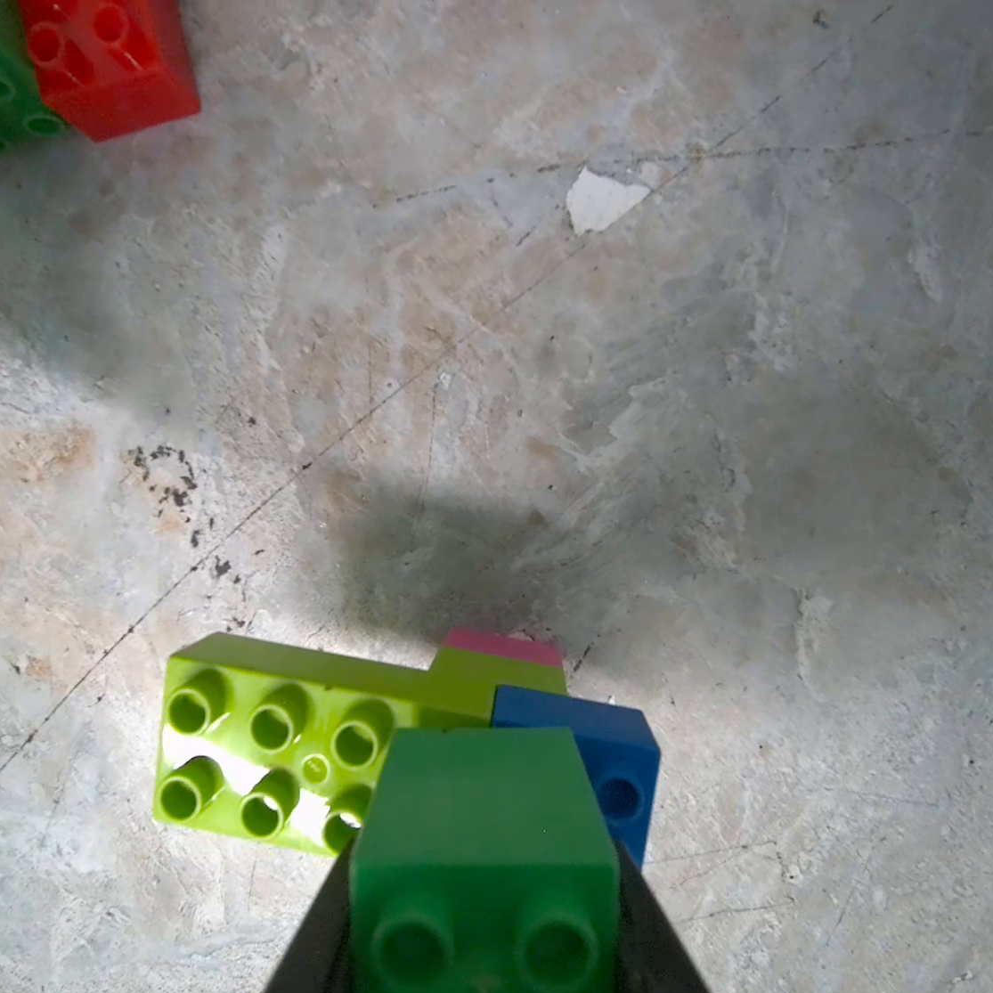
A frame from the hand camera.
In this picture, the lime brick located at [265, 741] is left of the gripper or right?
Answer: left
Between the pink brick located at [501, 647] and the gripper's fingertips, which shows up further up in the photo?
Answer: the pink brick located at [501, 647]
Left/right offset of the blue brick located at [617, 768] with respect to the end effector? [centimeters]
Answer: right by 2.7 cm
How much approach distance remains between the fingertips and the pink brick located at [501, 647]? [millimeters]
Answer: 63 mm
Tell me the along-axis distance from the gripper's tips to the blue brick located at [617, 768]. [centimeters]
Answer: 2.1 cm
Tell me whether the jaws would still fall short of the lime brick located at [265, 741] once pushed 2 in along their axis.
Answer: no
